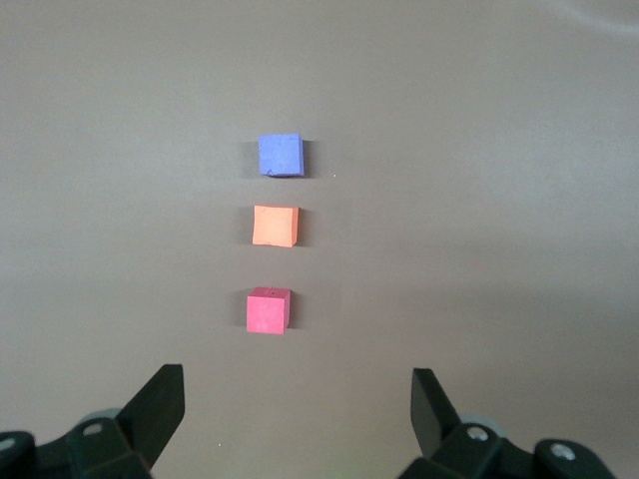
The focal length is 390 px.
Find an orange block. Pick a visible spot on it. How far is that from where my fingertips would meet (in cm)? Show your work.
Where the fingertips would meet: pixel (298, 390), depth ~ 16.4 cm
Orange block: pixel (276, 222), depth ~ 59.3 cm
Forward = object depth - fingertip depth = 59.3 - 16.4 = 42.9 cm
Right of the fingertips ~ -6.1 cm
Down from the fingertips ~ -9.5 cm
Straight-line distance = sqrt(forward**2 + right**2 + down**2) = sqrt(42.9**2 + (-6.1)**2 + (-9.5)**2) = 44.4 cm
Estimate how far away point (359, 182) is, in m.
0.634
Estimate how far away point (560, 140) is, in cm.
60.7
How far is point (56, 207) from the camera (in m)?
0.669
